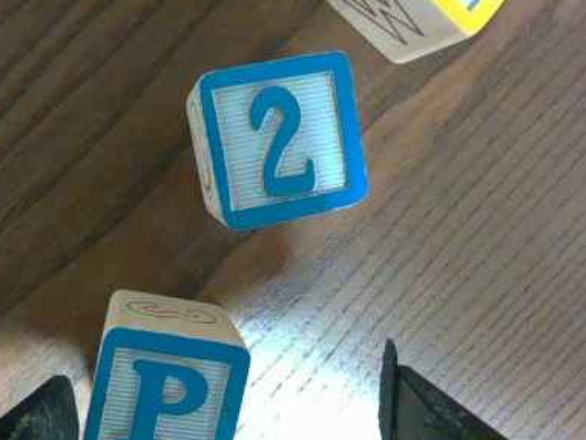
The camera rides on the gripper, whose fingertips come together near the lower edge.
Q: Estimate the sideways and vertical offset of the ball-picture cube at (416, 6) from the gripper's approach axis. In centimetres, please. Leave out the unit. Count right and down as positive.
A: [3.9, -7.2]
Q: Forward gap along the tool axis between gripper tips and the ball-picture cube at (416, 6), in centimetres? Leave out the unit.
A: 3.8
